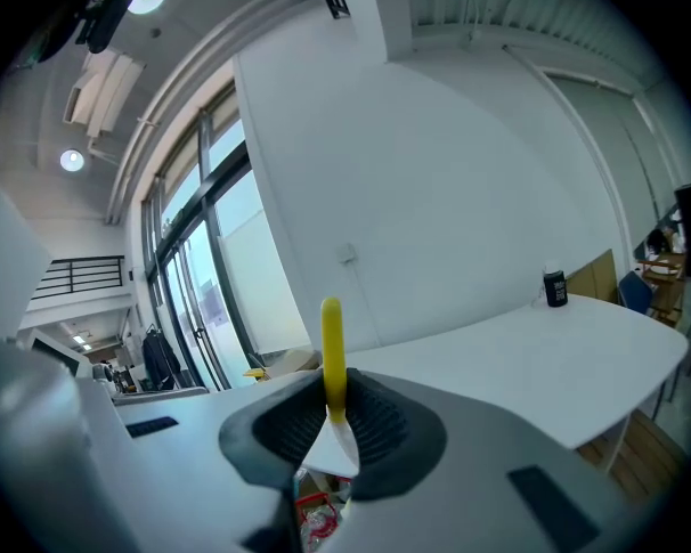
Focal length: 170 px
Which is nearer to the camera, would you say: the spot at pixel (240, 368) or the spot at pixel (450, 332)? The spot at pixel (450, 332).
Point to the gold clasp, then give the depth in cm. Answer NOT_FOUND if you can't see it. NOT_FOUND
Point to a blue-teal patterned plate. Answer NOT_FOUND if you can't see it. NOT_FOUND
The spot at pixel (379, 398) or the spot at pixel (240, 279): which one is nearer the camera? The spot at pixel (379, 398).
